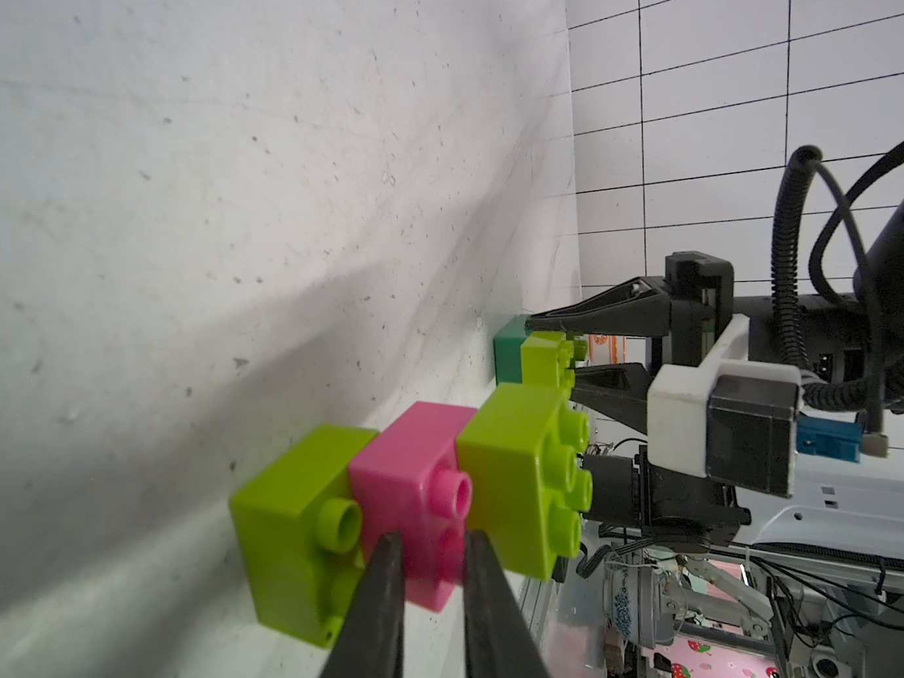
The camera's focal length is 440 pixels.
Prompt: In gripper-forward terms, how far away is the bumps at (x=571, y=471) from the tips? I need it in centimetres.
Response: 1.2 centimetres

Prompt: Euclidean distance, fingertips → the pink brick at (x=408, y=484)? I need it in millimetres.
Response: 17 millimetres

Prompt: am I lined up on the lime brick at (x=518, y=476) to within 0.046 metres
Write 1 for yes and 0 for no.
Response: 1

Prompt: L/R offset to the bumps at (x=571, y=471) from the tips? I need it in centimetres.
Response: right: 3.7 centimetres

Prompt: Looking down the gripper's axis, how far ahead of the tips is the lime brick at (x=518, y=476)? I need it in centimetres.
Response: 0.7 centimetres

